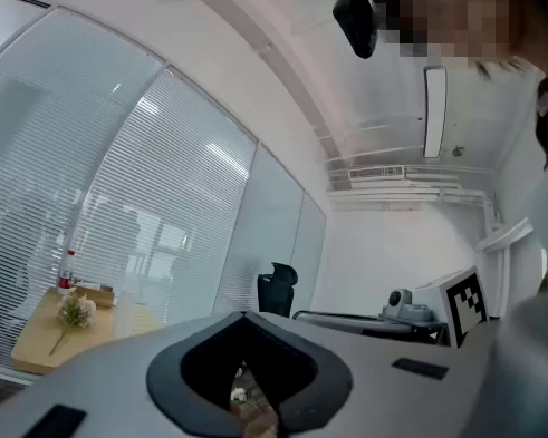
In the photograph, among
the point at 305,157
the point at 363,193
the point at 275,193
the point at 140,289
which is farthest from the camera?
the point at 363,193

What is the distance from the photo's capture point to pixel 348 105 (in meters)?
2.16

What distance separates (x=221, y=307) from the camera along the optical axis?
1222mm

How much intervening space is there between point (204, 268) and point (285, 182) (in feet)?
4.45

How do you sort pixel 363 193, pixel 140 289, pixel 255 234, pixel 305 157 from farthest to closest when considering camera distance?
pixel 363 193, pixel 305 157, pixel 255 234, pixel 140 289

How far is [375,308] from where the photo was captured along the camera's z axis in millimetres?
2424

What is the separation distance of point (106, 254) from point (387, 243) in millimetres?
3671

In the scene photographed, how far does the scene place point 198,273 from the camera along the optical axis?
3.527 ft

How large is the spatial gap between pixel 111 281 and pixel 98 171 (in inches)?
24.14

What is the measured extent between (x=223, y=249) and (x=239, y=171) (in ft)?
2.25

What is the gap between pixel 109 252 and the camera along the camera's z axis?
2.057 feet

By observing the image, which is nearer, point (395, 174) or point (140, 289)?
point (140, 289)

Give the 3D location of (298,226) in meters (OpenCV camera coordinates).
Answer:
(0.330, 0.103, 2.273)

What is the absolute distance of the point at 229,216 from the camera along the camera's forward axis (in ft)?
4.34

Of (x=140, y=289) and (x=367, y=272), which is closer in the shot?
(x=140, y=289)

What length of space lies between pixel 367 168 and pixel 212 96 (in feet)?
8.72

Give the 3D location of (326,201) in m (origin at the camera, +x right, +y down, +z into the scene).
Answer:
(0.990, -0.340, 3.187)

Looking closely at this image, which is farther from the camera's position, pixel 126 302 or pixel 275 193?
pixel 275 193

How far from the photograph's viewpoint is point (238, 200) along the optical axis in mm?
1406

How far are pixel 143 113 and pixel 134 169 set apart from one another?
38.6 centimetres

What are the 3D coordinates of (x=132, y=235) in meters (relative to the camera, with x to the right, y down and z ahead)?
(-0.788, 0.083, 0.736)

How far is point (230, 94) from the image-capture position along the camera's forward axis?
1324 mm

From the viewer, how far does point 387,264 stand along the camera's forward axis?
265.7 cm
